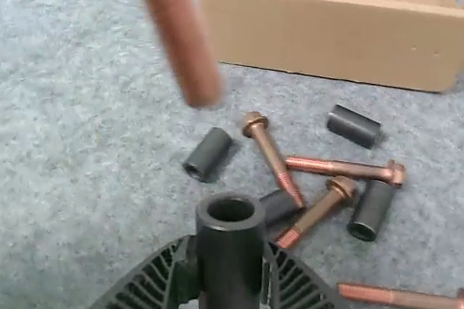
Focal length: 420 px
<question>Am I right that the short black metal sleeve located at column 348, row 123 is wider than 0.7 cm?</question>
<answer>Yes.</answer>
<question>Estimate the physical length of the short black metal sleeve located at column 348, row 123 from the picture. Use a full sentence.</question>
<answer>The actual length of the short black metal sleeve located at column 348, row 123 is close to 3.5 cm.</answer>
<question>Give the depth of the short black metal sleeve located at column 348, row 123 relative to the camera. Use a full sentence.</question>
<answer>The short black metal sleeve located at column 348, row 123 lies at roughly 28.4 cm from the camera.</answer>
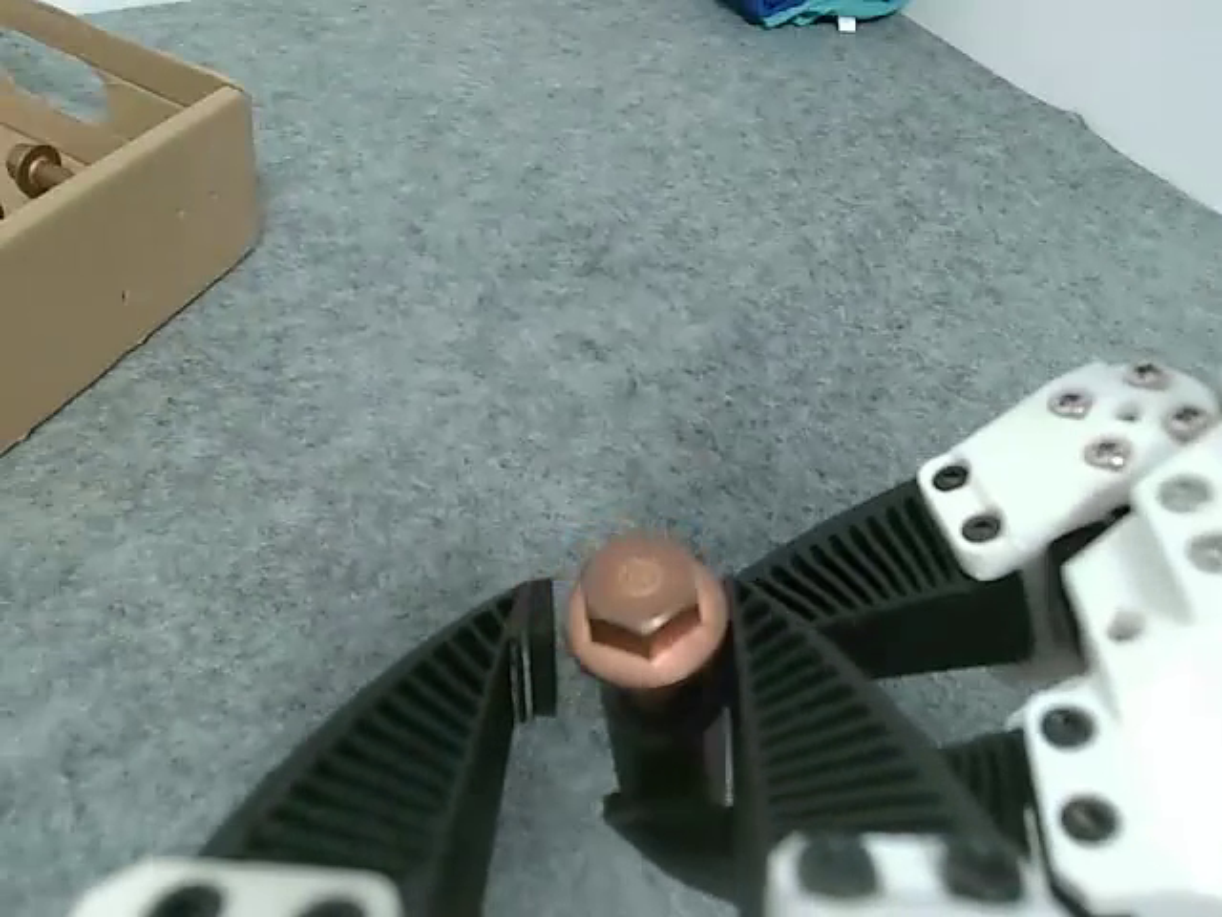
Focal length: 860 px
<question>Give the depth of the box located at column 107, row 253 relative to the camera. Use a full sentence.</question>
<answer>The box located at column 107, row 253 lies at roughly 27.0 cm from the camera.</answer>
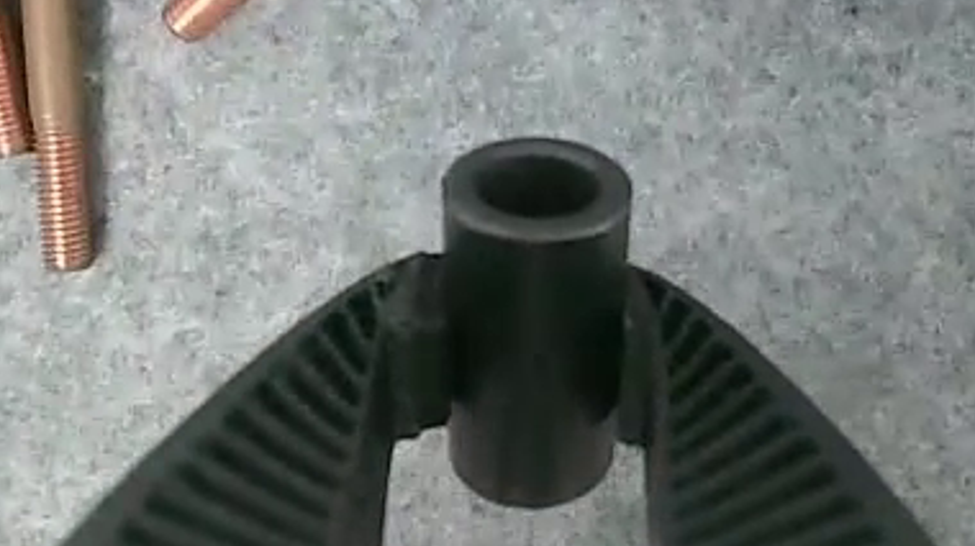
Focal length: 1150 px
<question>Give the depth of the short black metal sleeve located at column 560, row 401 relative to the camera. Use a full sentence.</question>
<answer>The short black metal sleeve located at column 560, row 401 lies at roughly 12.3 cm from the camera.</answer>
